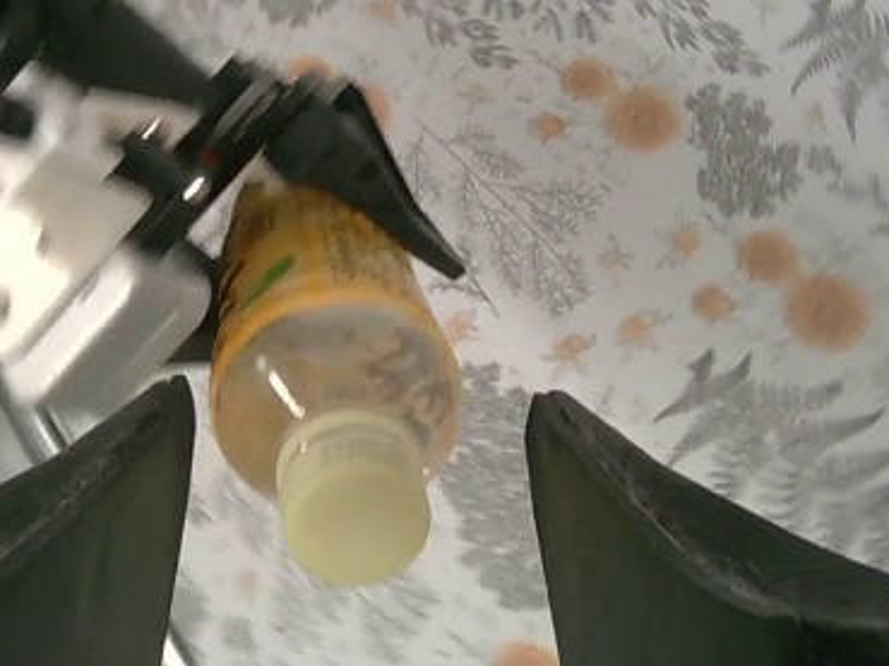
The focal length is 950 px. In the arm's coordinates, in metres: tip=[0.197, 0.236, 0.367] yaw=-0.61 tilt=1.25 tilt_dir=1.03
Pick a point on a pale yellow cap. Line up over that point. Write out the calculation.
Pale yellow cap: pixel (354, 506)
Going straight down, the gripper lands at: (408, 461)
Offset right in the image ≈ -0.010 m
Offset up in the image ≈ -0.008 m
Image right, in the arm's axes = (cos(yaw), sin(yaw)) = (cos(-0.61), sin(-0.61)) = (0.820, -0.573)
Image up, in the arm's axes = (-sin(yaw), cos(yaw)) = (0.573, 0.820)
Move = offset right × image right + offset up × image up = -0.010 × (0.820, -0.573) + (-0.008) × (0.573, 0.820) = (-0.013, -0.001) m
New position = tip + move = (0.197, 0.236) + (-0.013, -0.001) = (0.184, 0.235) m
Length of the move = √((-0.013)² + (-0.001)²) = 0.013 m
Already lined up (within 0.02 m)? 0.013 < 0.02, so yes
